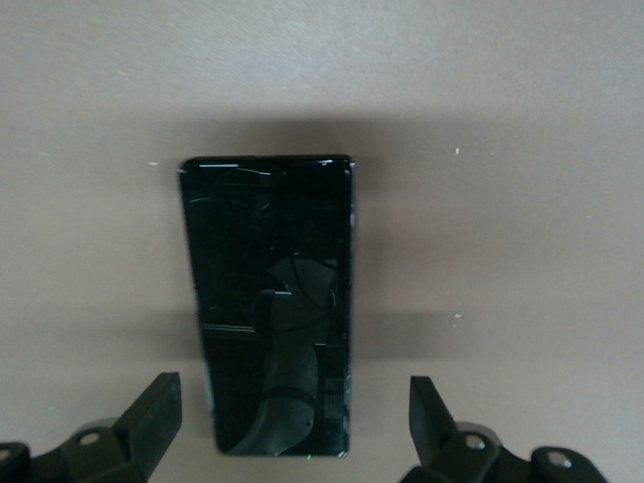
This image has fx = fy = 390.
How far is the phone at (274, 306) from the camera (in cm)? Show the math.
Physical span ≈ 6.9 cm
Endpoints: (197, 306), (350, 306)
Apparent span = 350 - 197 = 153 px
Distance = focal length × physical span / apparent span = 390 × 6.9 / 153 = 17.6 cm
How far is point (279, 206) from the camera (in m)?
0.158
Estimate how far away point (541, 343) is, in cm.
19.7
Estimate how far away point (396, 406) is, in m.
0.211
